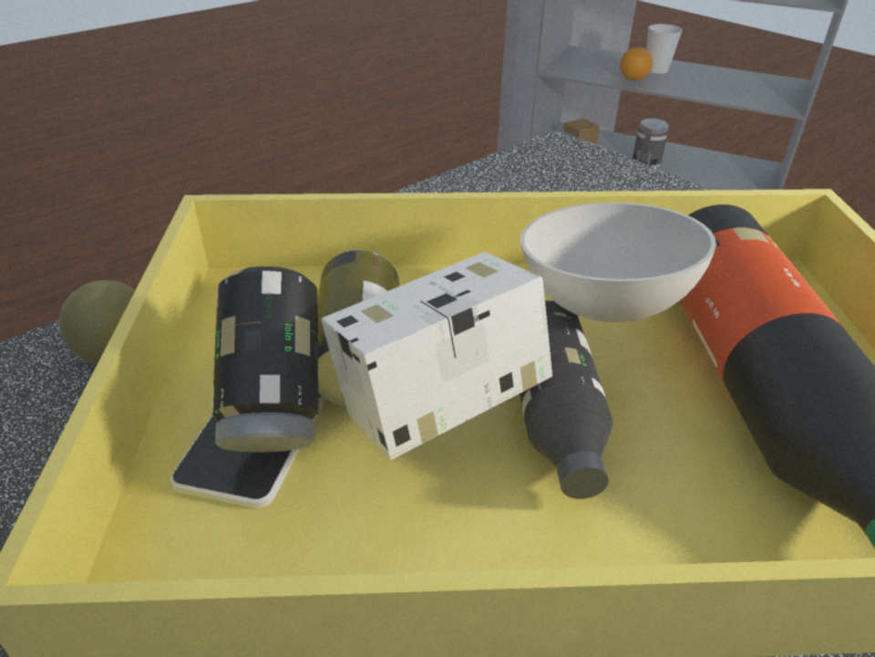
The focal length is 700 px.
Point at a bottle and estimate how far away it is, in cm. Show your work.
Position in the image: (570, 409)
Edge pixels: (523, 413), (601, 387)
Size in pixels = √((601 - 523)² + (413 - 387)²) = 82 px
Physical size ≈ 5.5 cm
Depth = focal length × physical size / size in pixels = 700 × 5.5 / 82 = 47.0 cm
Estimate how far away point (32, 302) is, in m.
2.10
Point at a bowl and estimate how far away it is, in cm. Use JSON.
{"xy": [617, 255], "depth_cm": 57.3}
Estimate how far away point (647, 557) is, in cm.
42.4
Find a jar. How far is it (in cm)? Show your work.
Position in the image: (265, 360)
Edge pixels: (265, 266), (265, 451)
Size in pixels = 451 - 266 = 185 px
Physical size ≈ 11.8 cm
Depth = focal length × physical size / size in pixels = 700 × 11.8 / 185 = 44.6 cm
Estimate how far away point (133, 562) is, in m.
0.42
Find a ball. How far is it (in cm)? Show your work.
Position in the image: (93, 318)
Edge pixels: (72, 351), (107, 281)
Size in pixels = √((107 - 72)² + (351 - 281)²) = 78 px
Physical size ≈ 5.8 cm
Depth = focal length × physical size / size in pixels = 700 × 5.8 / 78 = 52.1 cm
